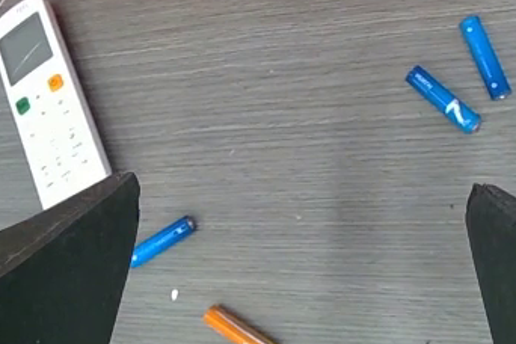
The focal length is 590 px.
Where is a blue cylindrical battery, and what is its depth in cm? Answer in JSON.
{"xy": [421, 80], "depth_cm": 29.1}
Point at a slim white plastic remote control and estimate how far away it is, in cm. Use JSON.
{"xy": [49, 107], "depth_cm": 34.3}
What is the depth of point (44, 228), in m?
0.106
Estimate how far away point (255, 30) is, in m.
0.336
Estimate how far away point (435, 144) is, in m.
0.292
